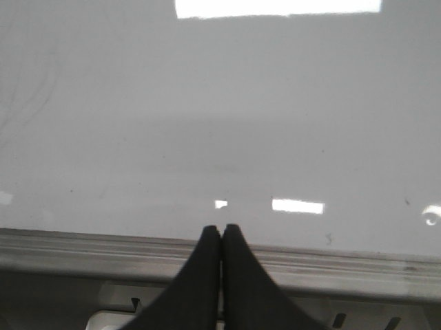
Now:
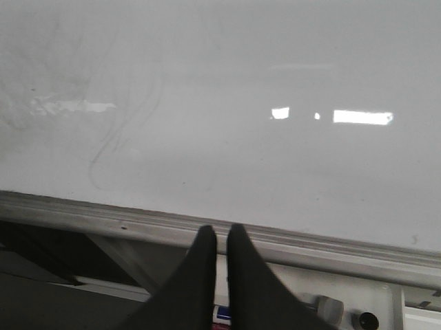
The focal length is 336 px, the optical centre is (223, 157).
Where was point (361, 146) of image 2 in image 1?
[264, 138]
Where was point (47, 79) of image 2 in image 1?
out of view
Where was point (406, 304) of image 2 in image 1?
out of view
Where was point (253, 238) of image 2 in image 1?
[153, 254]
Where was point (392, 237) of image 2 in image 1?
[305, 239]
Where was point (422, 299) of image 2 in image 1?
out of view
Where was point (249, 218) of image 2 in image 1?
[148, 230]
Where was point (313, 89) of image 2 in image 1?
[214, 82]
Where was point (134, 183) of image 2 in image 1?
[8, 196]
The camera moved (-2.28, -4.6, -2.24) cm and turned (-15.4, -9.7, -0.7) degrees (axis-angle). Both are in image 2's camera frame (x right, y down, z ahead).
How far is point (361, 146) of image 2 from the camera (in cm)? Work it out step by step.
Same point in image 1: (264, 138)
Lens distortion: small
With the camera's turn undone = (264, 138) rotated by (15.4, 9.7, 0.7) degrees = (329, 42)
Parallax in y = 42 - 146 = -104 px
Pixels from centre = 42 - 157 = -115 px
Depth = (focal length × move down - pixels from centre × move ahead) / parallax = (336 × (-4.6) - (-115) × (-2.24)) / (-104) = (-1545.6 - 257.6) / (-104) = -1803.2 / (-104) = 17.3 cm
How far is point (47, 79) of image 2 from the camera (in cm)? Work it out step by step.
Same point in image 1: out of view, so can't triangulate
Depth ≈ 20.6 cm
